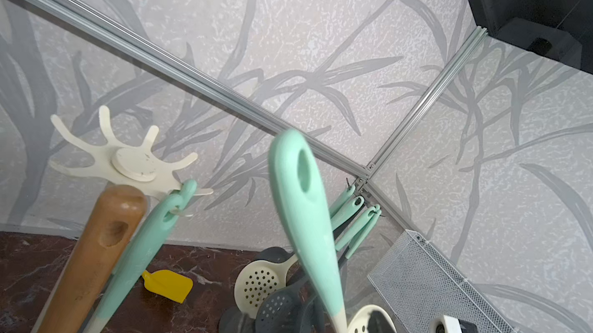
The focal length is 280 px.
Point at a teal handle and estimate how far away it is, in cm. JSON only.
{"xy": [145, 245], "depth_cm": 17.9}
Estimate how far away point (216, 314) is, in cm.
63.1
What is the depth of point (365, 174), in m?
0.998
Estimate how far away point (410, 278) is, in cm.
79.5
